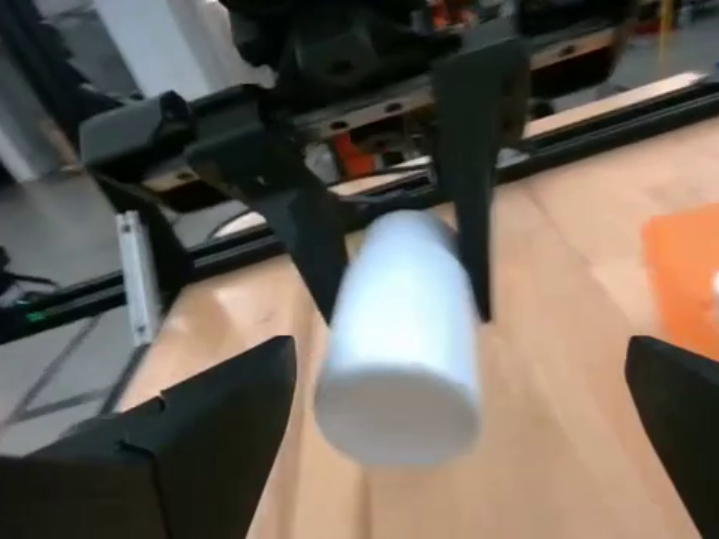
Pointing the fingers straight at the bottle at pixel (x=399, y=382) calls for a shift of 0.013 m to the left and 0.004 m down.
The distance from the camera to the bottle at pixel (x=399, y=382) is 0.105 m.
